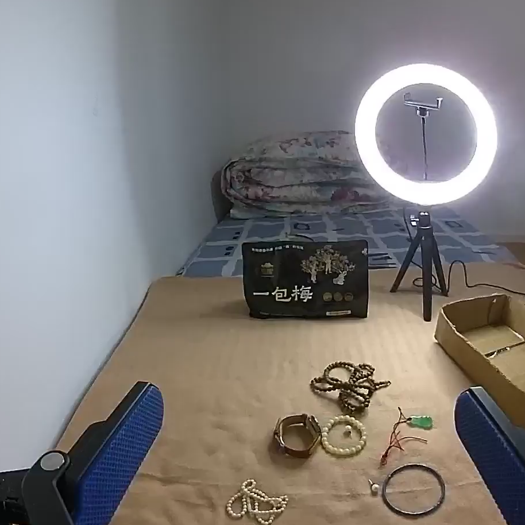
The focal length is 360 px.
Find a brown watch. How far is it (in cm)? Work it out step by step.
Location: (298, 420)
Opposite edges: (274, 430), (320, 439)
Size in the image = sqrt((320 - 274)^2 + (439 - 430)^2) = 47 px
Physical size ≈ 5.5 cm
Distance = focal length * physical size / size in the image = 360 * 5.5 / 47 = 42.1 cm
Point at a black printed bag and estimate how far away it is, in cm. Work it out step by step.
Location: (289, 278)
Opposite edges: (243, 279), (368, 278)
Size in the image = sqrt((368 - 243)^2 + (279 - 278)^2) = 125 px
Physical size ≈ 22.9 cm
Distance = focal length * physical size / size in the image = 360 * 22.9 / 125 = 66.0 cm
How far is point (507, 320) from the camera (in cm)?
58.8
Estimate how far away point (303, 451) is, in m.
0.38
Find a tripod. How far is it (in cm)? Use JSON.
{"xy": [423, 239], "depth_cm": 65.3}
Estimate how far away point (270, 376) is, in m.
0.49
